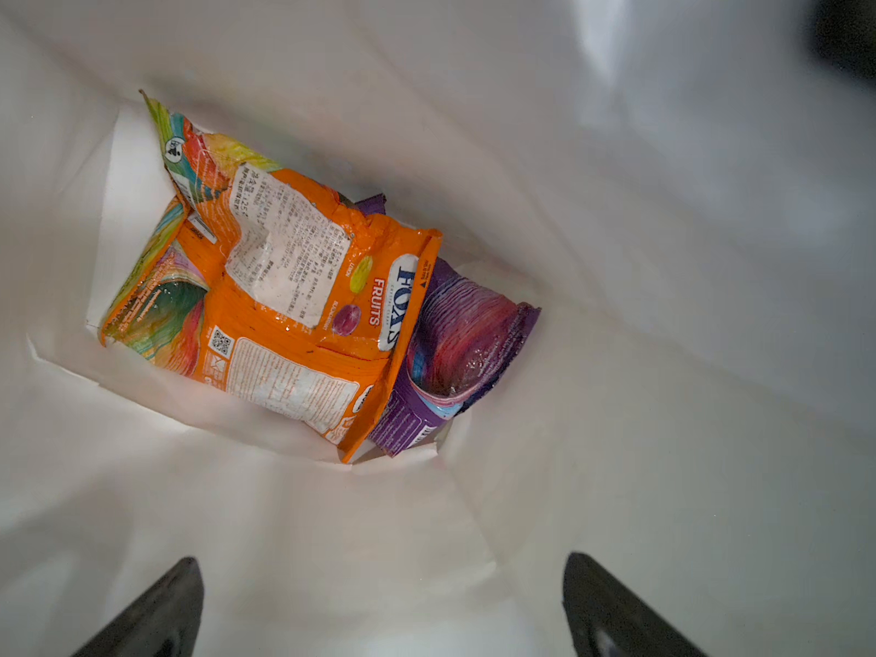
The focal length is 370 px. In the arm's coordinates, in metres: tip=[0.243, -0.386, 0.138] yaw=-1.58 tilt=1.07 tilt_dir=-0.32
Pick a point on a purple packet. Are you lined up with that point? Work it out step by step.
Purple packet: at (467, 341)
Going straight down, the gripper lands at: (268, 570)
Gap right in the picture ≈ 0.072 m
Gap up in the picture ≈ 0.101 m
Picture right, in the arm's axes = (cos(yaw), sin(yaw)) = (cos(-1.58), sin(-1.58)) = (-0.009, -1.000)
Picture up, in the arm's axes = (-sin(yaw), cos(yaw)) = (1.000, -0.009)
Move = gap right × picture right + gap up × picture up = 0.072 × (-0.009, -1.000) + 0.101 × (1.000, -0.009) = (0.100, -0.073) m
New position = tip + move = (0.243, -0.386) + (0.100, -0.073) = (0.343, -0.459) m
Length of the move = √(0.100² + (-0.073)²) = 0.124 m
Lined up (within 0.02 m)? 0.124 ≥ 0.02, so no
